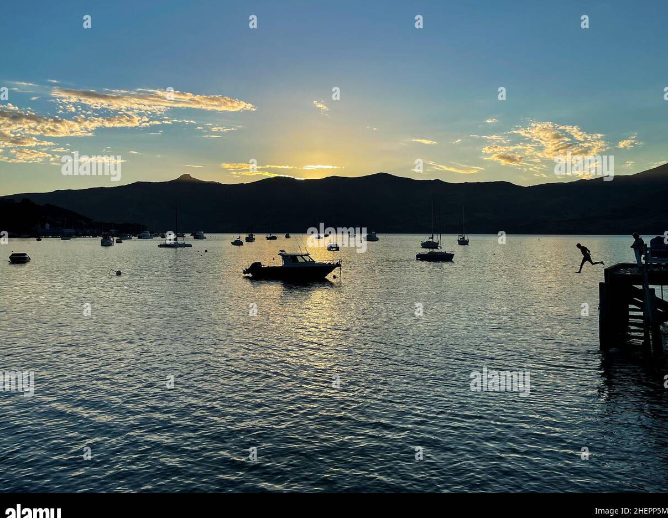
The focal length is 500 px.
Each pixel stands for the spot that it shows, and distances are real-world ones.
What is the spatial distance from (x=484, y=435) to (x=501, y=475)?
3334 millimetres

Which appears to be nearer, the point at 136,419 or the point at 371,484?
the point at 371,484

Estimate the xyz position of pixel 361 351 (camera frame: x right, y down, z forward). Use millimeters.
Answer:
(1850, 6280, 33457)

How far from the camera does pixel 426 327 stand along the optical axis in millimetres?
41992

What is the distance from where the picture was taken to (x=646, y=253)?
29.4m

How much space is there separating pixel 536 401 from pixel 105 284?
7166cm

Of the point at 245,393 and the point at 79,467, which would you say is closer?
the point at 79,467

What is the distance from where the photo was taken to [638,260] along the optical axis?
107 ft

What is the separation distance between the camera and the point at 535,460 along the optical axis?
652 inches

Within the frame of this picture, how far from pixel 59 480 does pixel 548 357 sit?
2669 cm

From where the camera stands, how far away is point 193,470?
1622 centimetres

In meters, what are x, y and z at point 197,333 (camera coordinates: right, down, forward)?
(-10.89, 6.01, 39.63)

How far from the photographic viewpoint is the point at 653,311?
2964 cm

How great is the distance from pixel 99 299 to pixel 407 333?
40661 mm

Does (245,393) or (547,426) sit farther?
(245,393)

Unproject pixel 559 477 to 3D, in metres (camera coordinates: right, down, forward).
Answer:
(7.04, 6.82, 15.38)

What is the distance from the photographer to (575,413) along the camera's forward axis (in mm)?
20953

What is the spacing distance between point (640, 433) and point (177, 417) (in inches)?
725

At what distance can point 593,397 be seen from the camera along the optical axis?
2299 centimetres

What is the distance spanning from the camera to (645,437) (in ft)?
59.9

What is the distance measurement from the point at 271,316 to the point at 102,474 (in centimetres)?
3279
